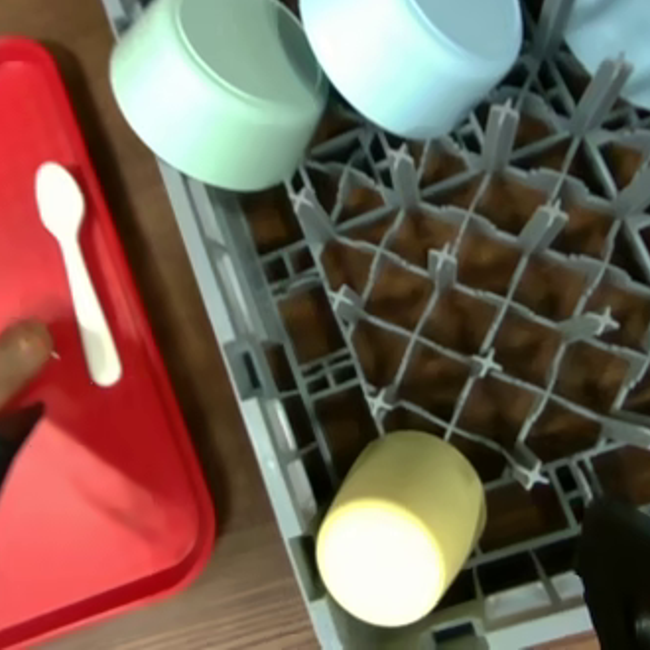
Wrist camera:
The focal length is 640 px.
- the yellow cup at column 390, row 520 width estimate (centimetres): 6.5
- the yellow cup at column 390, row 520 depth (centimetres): 27.7
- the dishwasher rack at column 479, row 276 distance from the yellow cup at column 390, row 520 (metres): 0.160
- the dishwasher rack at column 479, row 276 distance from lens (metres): 0.373
